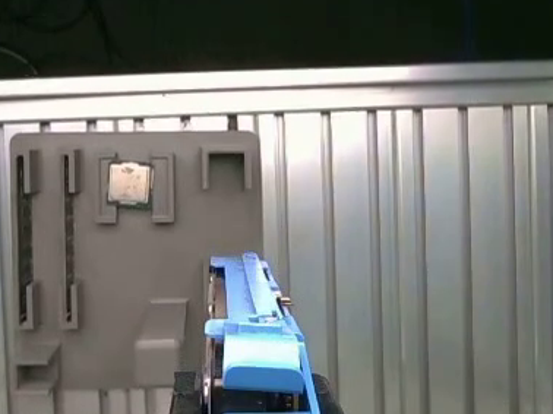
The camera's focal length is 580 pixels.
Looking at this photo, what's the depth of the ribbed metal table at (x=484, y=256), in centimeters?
52.7 centimeters
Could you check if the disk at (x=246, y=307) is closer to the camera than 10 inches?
yep
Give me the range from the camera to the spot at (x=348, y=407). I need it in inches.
20.6 inches
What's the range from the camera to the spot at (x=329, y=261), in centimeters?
51.0 centimeters
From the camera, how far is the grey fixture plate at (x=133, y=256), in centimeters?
47.9 centimeters
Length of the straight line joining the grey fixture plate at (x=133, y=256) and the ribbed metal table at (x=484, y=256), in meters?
0.305 meters
